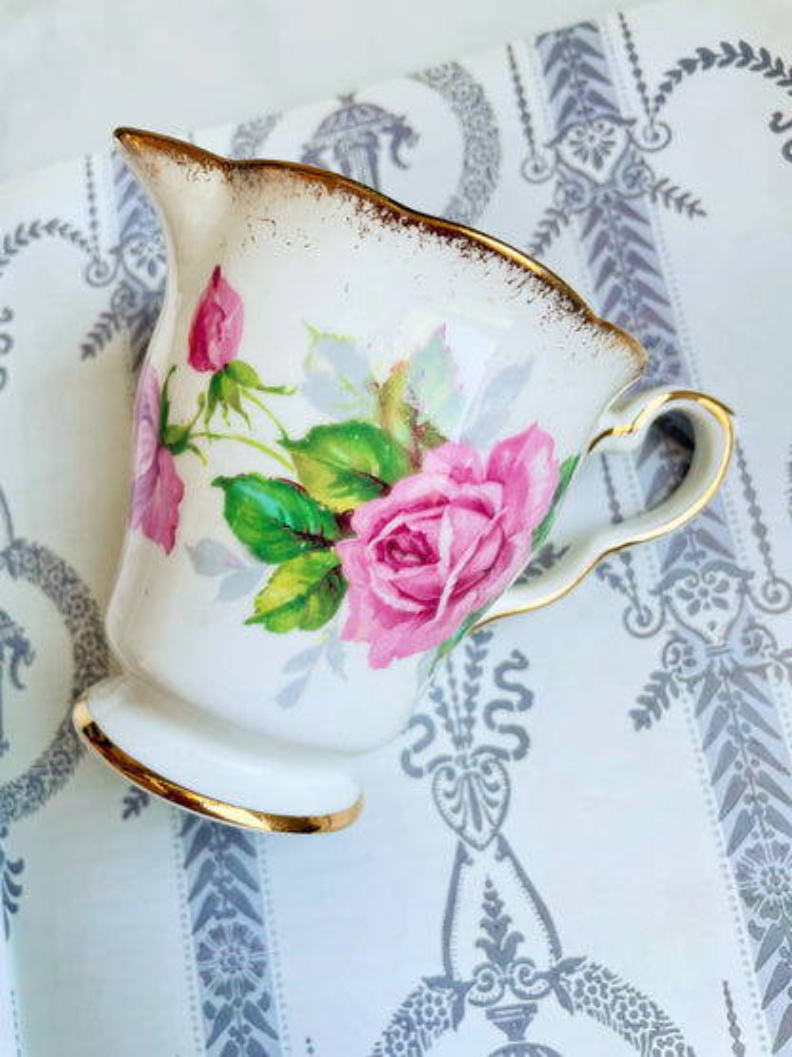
Depth to the gold rim at [381, 200], please. Give it in inches. Digits only.
=> 8.4
Please determine how far apart the jug base at [214, 764] and the gold foot rim at [198, 797] are. Give it in inches. Digits only.
=> 0.2
the depth at the white porcelain jug, in inches? Digits only.
=> 8.6
Which is closer to the camera if you compare the jug base and the spot at pixel [35, 185]?
=> jug base
Tell me how far into the scene the gold foot rim at [198, 797] sits, measured from the camera. Give it in inches. Digits only.
=> 9.5
Please determine how far apart the white porcelain jug at [339, 478] and the gold rim at [381, 200] are. Give it in inches. Digits only.
=> 1.4
The spot at pixel [482, 833] — depth, in inches? Digits only.
=> 10.2
Tell me if the spot at pixel [692, 189] is beyond 4.4 inches from the camera. (Y/N)
=> Y
